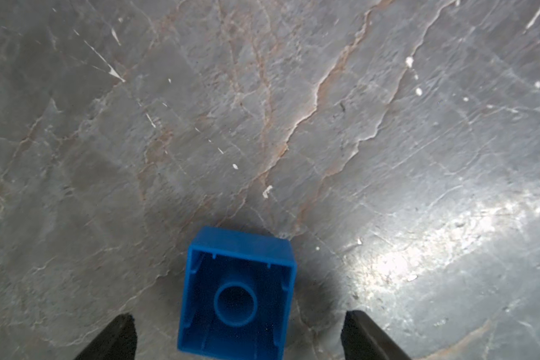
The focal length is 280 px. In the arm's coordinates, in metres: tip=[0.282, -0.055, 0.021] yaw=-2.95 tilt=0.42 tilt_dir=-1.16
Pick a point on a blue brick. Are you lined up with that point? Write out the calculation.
Blue brick: pixel (236, 299)
Where the gripper would land: (239, 332)
Offset right in the image ≈ -0.001 m
Offset up in the image ≈ 0.012 m
Image right, in the arm's axes = (cos(yaw), sin(yaw)) = (cos(-2.95), sin(-2.95)) = (-0.982, -0.190)
Image up, in the arm's axes = (-sin(yaw), cos(yaw)) = (0.190, -0.982)
Move = offset right * image right + offset up * image up = -0.001 * (-0.982, -0.190) + 0.012 * (0.190, -0.982) = (0.003, -0.012) m
Target = tip + move = (0.282, -0.055) + (0.003, -0.012) = (0.285, -0.067) m
Length of the move = sqrt(0.003^2 + (-0.012)^2) = 0.012 m
Lined up (within 0.02 m)? 0.012 < 0.02, so yes
